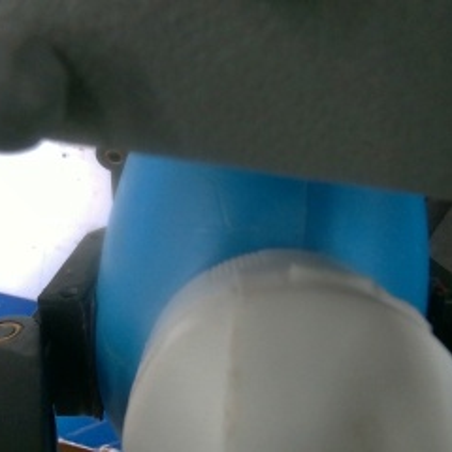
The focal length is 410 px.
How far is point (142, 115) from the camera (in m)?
0.05
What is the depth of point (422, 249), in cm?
8.5
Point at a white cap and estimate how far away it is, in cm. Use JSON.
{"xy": [296, 362], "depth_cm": 5.6}
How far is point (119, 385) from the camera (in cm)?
8.2
